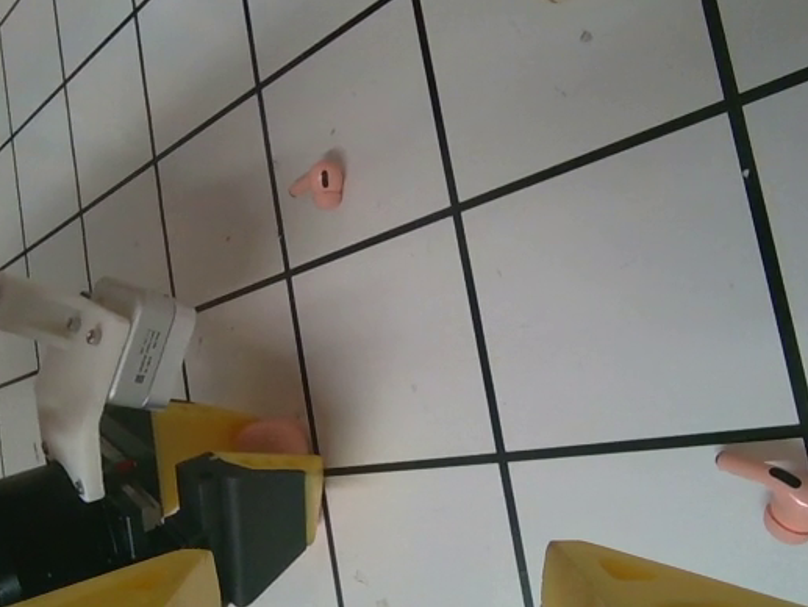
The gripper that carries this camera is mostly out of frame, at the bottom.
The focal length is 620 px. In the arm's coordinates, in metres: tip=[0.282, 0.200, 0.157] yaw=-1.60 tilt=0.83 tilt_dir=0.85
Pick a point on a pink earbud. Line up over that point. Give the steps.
Pink earbud: at (807, 504)
Going straight down, the gripper lands at: (659, 457)
Offset right in the image ≈ 0.041 m
Offset up in the image ≈ -0.008 m
Image right, in the arm's axes = (cos(yaw), sin(yaw)) = (cos(-1.60), sin(-1.60)) = (-0.029, -1.000)
Image up, in the arm's axes = (-sin(yaw), cos(yaw)) = (1.000, -0.029)
Move = offset right × image right + offset up × image up = 0.041 × (-0.029, -1.000) + (-0.008) × (1.000, -0.029) = (-0.009, -0.041) m
New position = tip + move = (0.282, 0.200) + (-0.009, -0.041) = (0.273, 0.159) m
Length of the move = √((-0.009)² + (-0.041)²) = 0.042 m
Lined up before moving (within 0.02 m)? 0.042 ≥ 0.02, so no
